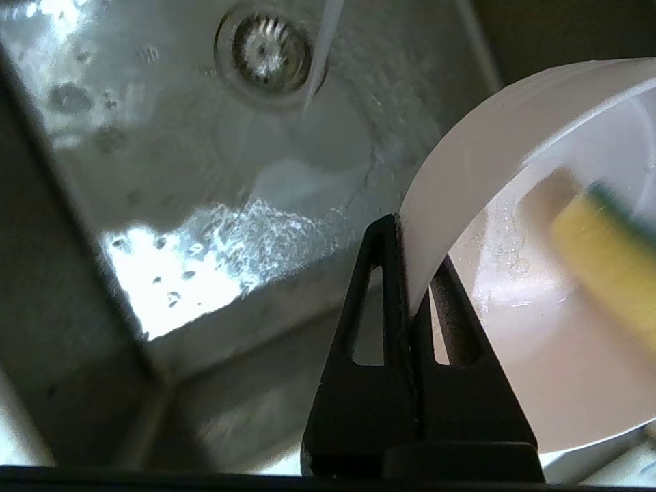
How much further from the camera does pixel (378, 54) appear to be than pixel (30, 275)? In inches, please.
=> 7.1 inches
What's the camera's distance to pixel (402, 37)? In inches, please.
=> 19.9 inches
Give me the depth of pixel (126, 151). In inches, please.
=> 17.6 inches
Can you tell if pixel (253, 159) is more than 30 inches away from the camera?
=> no
